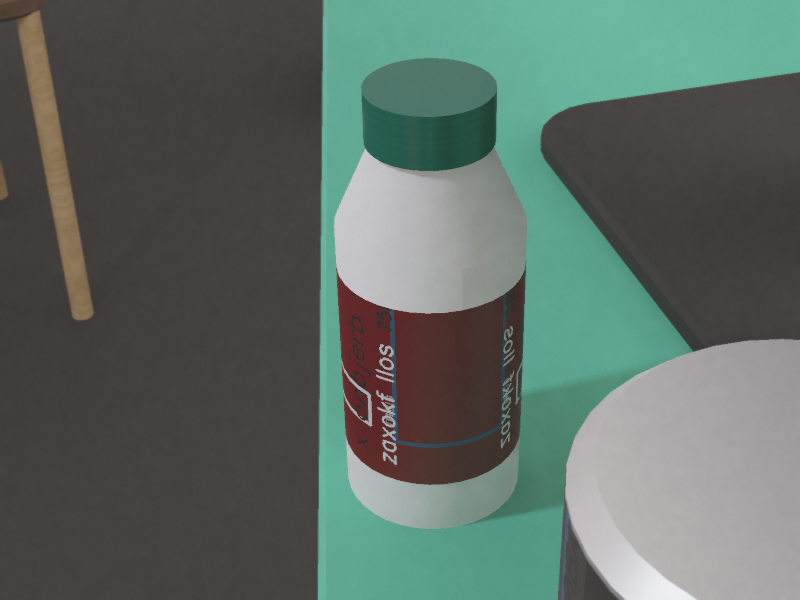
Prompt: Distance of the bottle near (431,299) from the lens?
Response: Roughly 12.0in

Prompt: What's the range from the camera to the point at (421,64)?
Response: Roughly 12.2in

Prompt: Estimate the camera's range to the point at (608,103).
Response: Roughly 20.5in

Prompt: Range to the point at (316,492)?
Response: Roughly 60.5in

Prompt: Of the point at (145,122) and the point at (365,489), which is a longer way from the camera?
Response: The point at (145,122)

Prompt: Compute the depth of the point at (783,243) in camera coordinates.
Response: Roughly 17.1in

